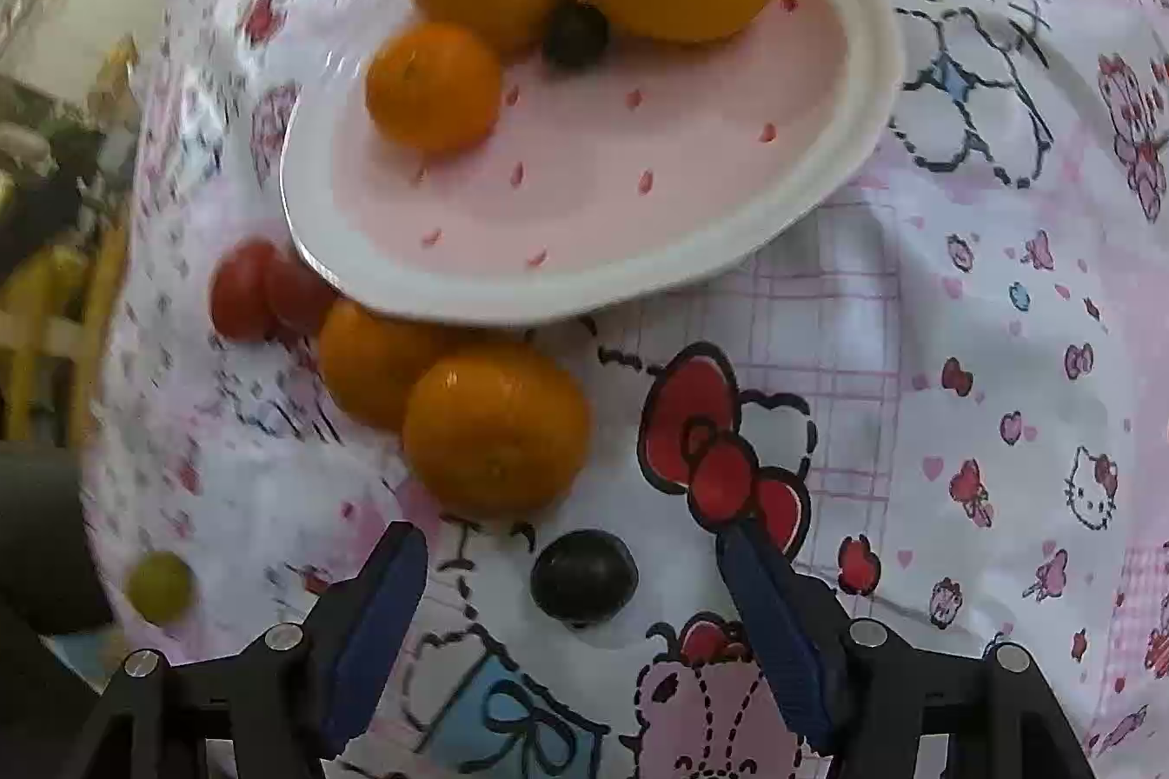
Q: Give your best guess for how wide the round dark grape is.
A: 2.6 centimeters or so.
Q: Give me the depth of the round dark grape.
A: Looks like 12.0 centimeters.
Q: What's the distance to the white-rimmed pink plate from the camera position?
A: The depth is 9.8 centimeters.
